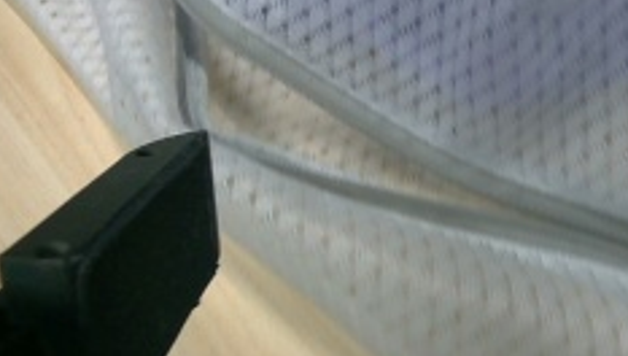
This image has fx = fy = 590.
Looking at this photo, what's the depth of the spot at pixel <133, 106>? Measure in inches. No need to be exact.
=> 8 inches
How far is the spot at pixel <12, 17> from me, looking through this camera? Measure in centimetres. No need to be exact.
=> 23 centimetres
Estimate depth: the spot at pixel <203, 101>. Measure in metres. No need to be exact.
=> 0.20 metres
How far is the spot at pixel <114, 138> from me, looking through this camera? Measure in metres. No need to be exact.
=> 0.21 metres
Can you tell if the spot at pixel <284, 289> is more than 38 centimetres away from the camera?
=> nope
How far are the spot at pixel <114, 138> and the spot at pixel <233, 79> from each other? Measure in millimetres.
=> 46 millimetres
